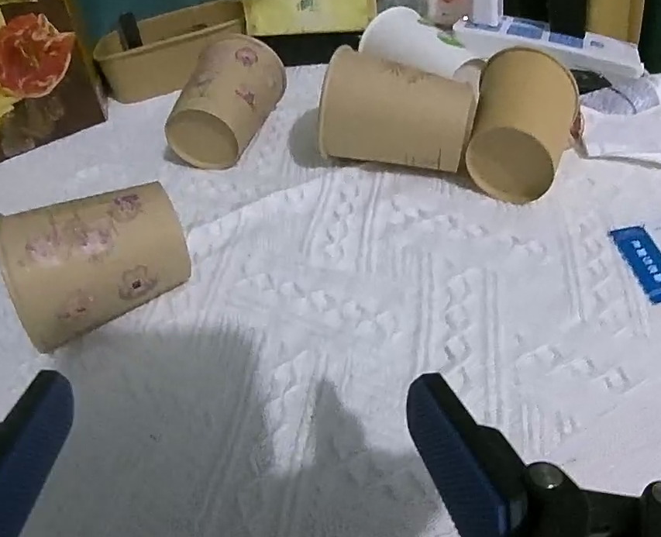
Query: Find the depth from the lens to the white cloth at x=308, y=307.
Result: 22 centimeters
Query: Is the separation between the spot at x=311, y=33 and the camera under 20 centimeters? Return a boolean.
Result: False
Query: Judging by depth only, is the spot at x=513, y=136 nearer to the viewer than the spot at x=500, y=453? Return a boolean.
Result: False
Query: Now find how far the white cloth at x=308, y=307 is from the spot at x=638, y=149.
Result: 26 centimeters
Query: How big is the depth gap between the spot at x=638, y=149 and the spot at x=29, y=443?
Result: 20 centimeters
